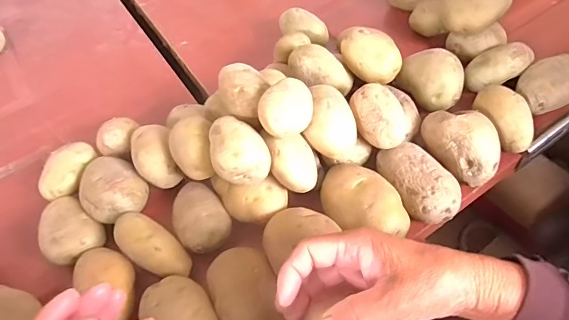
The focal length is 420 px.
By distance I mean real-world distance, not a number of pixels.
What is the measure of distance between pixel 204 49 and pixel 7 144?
27.0 cm

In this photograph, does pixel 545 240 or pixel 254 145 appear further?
pixel 545 240

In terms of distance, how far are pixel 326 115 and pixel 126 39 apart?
0.371m

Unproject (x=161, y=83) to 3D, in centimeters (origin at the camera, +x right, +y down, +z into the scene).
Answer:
(-15.7, -9.9, 54.7)

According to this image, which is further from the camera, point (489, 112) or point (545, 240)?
point (545, 240)

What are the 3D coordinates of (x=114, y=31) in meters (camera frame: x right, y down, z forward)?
(-0.245, -0.187, 0.621)

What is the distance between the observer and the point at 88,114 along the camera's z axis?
54.3 centimetres

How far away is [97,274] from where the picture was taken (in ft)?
1.210

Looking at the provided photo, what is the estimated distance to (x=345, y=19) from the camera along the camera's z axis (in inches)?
23.49

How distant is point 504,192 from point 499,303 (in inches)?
19.40

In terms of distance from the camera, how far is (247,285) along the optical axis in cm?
34.6

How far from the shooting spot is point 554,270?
10.36 inches

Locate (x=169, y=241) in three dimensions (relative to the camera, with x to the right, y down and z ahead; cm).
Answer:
(-10.3, 7.4, 38.6)

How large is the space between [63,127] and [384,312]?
46.6 centimetres

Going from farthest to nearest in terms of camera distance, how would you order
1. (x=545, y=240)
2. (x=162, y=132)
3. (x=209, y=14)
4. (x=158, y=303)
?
1. (x=209, y=14)
2. (x=545, y=240)
3. (x=162, y=132)
4. (x=158, y=303)

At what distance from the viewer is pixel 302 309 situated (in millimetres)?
302

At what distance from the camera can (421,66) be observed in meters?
0.451

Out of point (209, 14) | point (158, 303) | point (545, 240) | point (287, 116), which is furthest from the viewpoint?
point (209, 14)

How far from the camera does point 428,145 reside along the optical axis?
425 millimetres

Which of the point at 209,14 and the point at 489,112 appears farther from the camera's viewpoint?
the point at 209,14

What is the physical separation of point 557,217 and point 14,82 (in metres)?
0.755

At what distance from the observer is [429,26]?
0.520m

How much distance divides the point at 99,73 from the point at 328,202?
14.94 inches
